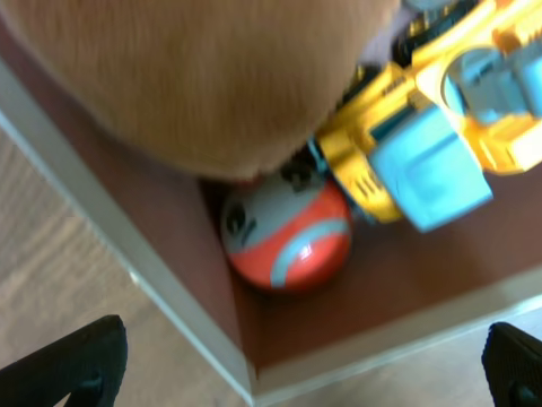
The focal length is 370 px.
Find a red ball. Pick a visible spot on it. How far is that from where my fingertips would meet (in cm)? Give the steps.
Where the fingertips would meet: pixel (304, 334), depth: about 9.5 cm
Red ball: pixel (287, 218), depth: about 14.4 cm
Ahead = object depth - fingertip depth = 14.4 - 9.5 = 4.9 cm
Right of the fingertips: about -0.7 cm
Down from the fingertips: about -2.8 cm
Distance = sqrt(ahead^2 + right^2 + down^2) = sqrt(4.9^2 + (-0.7)^2 + (-2.8)^2) = 5.7 cm
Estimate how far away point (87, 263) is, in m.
0.211
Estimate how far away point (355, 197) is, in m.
0.150
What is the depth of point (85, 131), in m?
0.102
